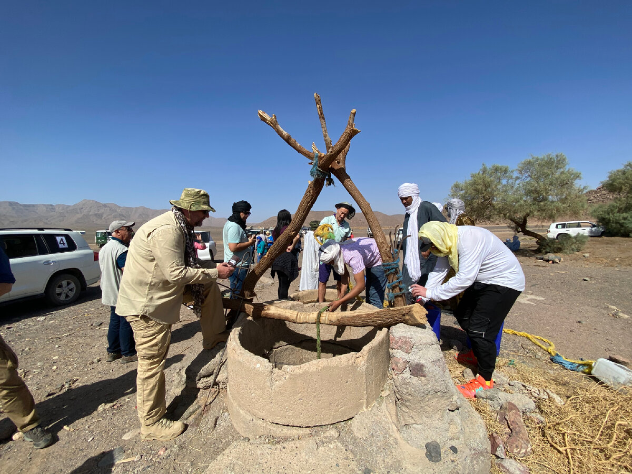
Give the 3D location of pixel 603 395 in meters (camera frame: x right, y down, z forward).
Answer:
(2.77, 1.52, 2.78)

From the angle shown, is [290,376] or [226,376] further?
[226,376]

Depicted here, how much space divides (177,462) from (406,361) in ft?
6.93

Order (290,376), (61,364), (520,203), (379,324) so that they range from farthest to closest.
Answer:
(520,203) > (61,364) > (379,324) > (290,376)

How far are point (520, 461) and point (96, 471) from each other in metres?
3.45

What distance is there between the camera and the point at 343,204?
187 inches

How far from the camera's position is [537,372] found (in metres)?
3.44

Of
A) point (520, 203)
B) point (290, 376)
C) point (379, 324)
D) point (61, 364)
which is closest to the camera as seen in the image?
point (290, 376)

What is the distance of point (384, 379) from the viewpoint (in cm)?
264

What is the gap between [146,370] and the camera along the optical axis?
2.48 metres

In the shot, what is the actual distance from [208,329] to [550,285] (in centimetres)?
871

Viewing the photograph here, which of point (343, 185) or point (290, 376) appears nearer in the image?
point (290, 376)

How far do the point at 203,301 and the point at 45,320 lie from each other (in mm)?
4764

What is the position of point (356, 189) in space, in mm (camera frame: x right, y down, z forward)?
(421, -487, 2980)

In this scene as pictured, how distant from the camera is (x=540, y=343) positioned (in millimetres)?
4152

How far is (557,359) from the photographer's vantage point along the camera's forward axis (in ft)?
12.0

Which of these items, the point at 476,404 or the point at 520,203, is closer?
the point at 476,404

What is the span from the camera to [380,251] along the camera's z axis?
305 cm

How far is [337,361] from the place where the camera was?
89.6 inches

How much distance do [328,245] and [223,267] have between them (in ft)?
4.53

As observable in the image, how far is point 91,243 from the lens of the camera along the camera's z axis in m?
25.4

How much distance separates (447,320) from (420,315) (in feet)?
10.1

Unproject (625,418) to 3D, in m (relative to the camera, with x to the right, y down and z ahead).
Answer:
(2.68, 1.58, 2.50)
